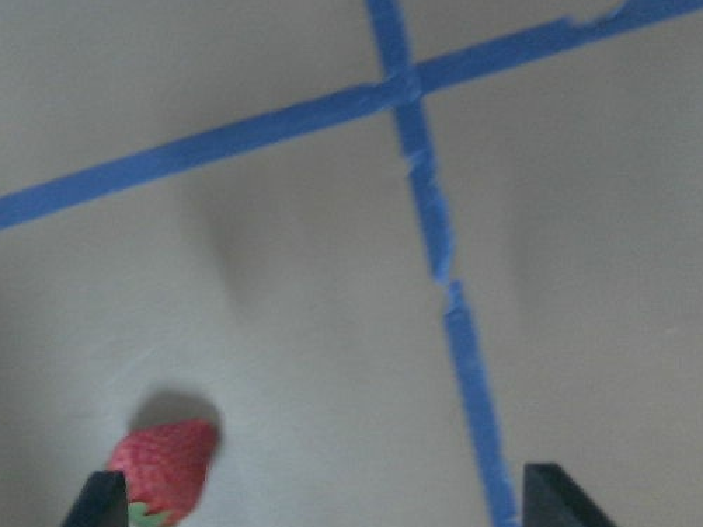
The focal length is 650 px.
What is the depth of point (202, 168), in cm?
20.8
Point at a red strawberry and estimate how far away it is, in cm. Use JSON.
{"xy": [164, 459], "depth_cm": 19.5}
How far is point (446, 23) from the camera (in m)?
0.20
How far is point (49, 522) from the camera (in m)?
0.22
